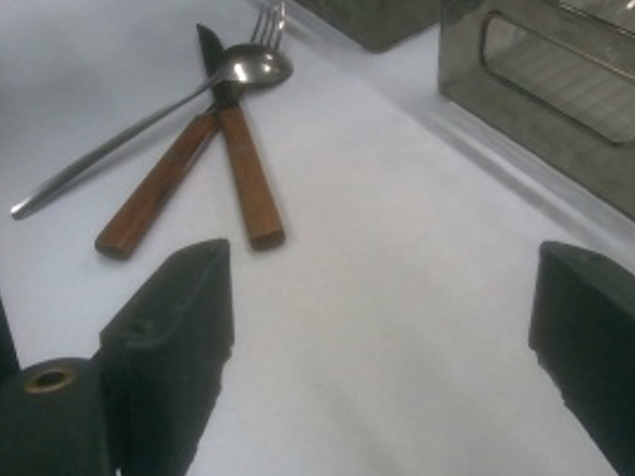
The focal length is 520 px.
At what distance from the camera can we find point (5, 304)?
0.231 metres

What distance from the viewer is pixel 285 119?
11.47 inches

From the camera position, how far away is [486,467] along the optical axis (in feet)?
0.541

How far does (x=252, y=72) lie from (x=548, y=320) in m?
0.258

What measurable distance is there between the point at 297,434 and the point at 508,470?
7.1 cm

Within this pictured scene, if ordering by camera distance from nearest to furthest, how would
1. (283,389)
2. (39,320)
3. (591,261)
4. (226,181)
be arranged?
(591,261) → (283,389) → (39,320) → (226,181)

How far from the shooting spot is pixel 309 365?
0.640 feet

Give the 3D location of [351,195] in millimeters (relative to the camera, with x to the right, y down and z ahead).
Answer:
(17, -21, 248)

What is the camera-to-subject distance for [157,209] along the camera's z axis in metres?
0.251

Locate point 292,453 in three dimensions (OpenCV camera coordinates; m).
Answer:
(-0.008, 0.074, 0.175)

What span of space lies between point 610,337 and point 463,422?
11.0 cm

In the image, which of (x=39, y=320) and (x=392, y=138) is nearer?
(x=39, y=320)

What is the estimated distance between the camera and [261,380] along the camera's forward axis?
194mm

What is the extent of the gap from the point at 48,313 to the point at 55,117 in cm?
14.8

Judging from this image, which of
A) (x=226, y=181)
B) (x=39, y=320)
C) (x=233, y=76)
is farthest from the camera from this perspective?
(x=233, y=76)

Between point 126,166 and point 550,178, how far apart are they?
218mm

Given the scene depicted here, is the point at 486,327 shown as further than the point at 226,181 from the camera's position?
No

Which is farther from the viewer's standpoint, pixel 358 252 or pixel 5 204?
pixel 5 204

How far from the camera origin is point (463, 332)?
19.6 centimetres

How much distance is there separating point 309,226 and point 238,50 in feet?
0.460

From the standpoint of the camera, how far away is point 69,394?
0.207 feet

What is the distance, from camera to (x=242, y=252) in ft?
0.766

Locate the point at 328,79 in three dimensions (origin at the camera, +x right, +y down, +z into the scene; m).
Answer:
(0.007, -0.096, 0.311)
